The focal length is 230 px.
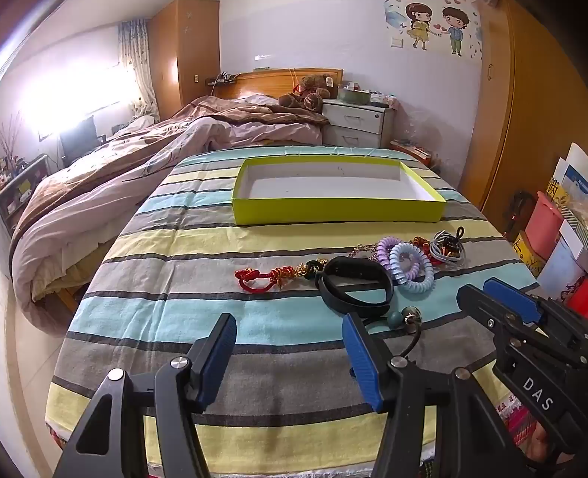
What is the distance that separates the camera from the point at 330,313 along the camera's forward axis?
169 mm

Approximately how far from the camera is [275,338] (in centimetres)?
15.1

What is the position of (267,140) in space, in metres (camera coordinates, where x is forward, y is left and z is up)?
(1.061, 0.129, 0.493)

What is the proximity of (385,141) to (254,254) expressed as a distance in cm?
146.4

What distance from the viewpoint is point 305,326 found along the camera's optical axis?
6.26 inches

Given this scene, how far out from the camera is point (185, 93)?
72.27 inches

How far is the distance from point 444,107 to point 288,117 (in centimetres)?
113.3

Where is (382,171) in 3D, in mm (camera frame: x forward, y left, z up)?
(379, -158, 123)

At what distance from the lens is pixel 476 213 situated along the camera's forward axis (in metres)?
0.310

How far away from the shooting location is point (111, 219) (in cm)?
51.1

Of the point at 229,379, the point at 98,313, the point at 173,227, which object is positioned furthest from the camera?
the point at 173,227

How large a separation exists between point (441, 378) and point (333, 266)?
138 millimetres

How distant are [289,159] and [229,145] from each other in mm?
678

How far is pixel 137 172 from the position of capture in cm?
56.4

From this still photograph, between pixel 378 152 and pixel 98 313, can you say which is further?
pixel 378 152

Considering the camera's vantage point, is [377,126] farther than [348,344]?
Yes

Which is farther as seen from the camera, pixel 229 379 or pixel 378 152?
pixel 378 152

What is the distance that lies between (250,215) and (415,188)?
0.268m

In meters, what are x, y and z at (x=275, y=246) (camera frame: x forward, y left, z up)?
(0.232, 0.019, -0.008)

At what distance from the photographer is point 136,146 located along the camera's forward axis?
984 millimetres

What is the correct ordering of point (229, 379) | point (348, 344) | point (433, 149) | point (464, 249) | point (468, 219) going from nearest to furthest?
point (348, 344) < point (229, 379) < point (464, 249) < point (468, 219) < point (433, 149)

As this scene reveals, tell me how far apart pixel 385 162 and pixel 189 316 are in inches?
15.09

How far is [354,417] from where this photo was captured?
0.341 ft
